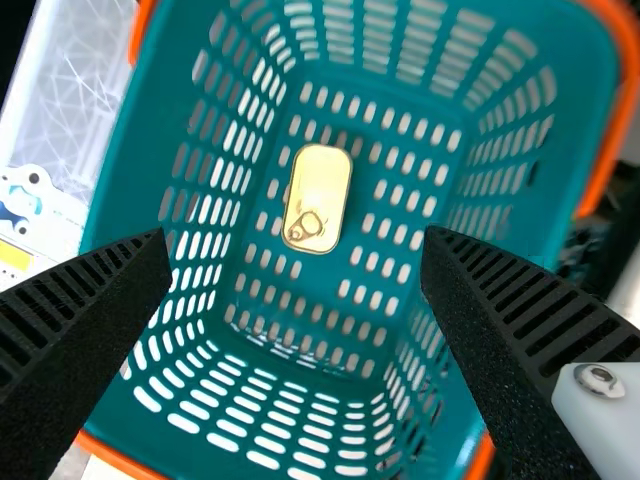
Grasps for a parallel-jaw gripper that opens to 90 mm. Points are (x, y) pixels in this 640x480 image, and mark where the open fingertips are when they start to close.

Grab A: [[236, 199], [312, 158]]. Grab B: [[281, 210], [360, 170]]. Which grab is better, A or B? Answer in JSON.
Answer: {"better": "B", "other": "finger_hits_object"}

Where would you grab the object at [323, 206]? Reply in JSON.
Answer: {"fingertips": [[283, 193], [357, 207]]}

